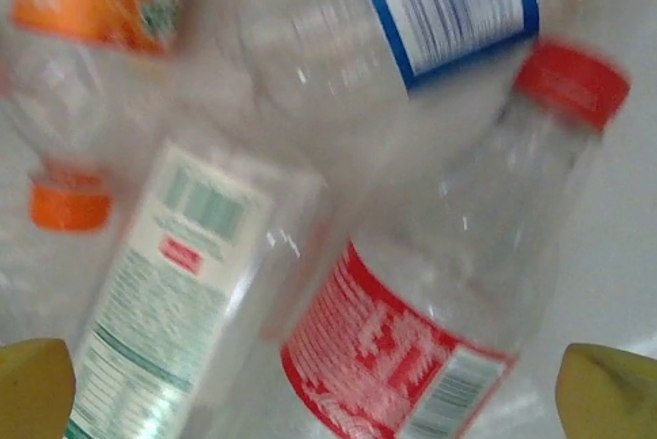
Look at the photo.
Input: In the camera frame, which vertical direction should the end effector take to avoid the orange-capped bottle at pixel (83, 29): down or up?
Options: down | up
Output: down
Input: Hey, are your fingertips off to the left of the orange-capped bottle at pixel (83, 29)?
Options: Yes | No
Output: No
